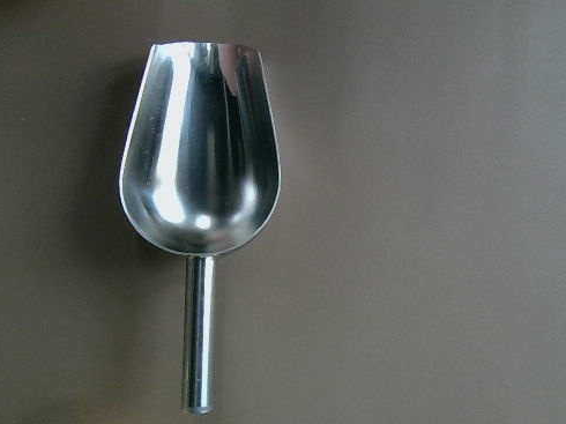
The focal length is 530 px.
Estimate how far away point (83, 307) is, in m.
0.368
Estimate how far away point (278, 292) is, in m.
0.377
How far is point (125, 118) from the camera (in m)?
0.363
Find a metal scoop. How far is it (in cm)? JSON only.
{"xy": [200, 154], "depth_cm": 35.2}
